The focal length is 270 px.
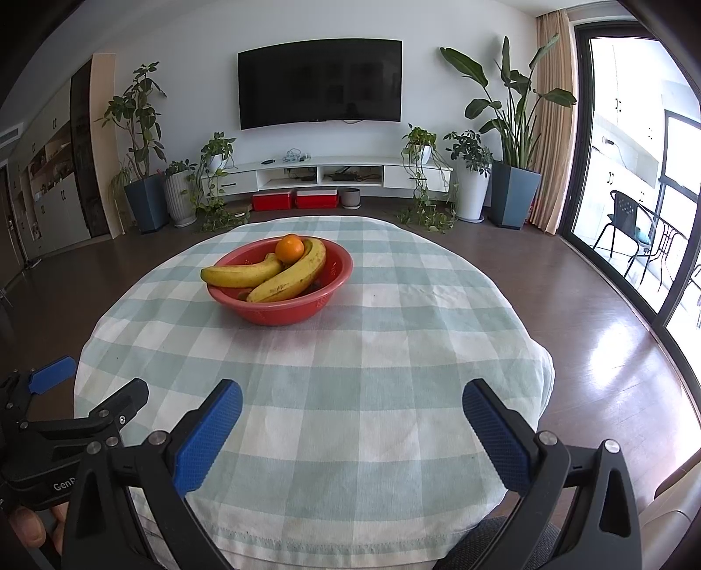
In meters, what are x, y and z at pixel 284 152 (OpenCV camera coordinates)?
(-0.583, -1.317, 2.005)

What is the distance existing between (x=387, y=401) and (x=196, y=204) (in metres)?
2.358

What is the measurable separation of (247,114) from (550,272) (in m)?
2.621

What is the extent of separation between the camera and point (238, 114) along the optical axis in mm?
1725

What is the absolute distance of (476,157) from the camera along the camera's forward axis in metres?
1.666

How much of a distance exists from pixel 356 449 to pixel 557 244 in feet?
8.222

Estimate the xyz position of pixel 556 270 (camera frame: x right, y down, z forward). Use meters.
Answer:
(1.427, -0.240, 1.465)

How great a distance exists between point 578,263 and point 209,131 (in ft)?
10.899

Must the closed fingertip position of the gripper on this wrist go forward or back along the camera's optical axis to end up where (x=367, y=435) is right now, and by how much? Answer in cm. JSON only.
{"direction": "forward", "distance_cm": 8.9}

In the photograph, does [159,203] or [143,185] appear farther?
[159,203]

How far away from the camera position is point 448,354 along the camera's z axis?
0.953ft

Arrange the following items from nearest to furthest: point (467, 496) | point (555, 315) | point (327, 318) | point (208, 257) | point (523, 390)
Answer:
point (467, 496)
point (523, 390)
point (327, 318)
point (208, 257)
point (555, 315)

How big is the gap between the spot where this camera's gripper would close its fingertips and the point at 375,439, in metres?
0.120

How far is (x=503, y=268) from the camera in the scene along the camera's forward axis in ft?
4.763

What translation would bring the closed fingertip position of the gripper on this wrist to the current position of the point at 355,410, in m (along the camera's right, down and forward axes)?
(0.003, 0.063, 0.111)

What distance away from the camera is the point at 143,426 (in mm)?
198

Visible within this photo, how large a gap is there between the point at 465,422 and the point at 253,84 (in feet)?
8.220

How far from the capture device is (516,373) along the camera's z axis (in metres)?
0.258

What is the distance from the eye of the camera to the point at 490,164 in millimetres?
1675

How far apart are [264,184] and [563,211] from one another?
9.088 ft

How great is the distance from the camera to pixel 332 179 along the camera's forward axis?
2.023 metres

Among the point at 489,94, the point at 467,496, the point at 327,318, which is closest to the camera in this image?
the point at 467,496

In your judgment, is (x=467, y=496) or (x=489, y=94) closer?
(x=467, y=496)

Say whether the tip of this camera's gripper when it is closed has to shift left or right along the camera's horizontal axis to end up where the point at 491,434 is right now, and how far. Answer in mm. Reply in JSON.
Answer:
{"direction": "right", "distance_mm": 50}

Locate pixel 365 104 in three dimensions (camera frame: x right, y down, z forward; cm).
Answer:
(11.2, -159.5, 170.8)

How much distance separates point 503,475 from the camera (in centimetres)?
6.6

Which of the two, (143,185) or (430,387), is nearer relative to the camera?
(430,387)
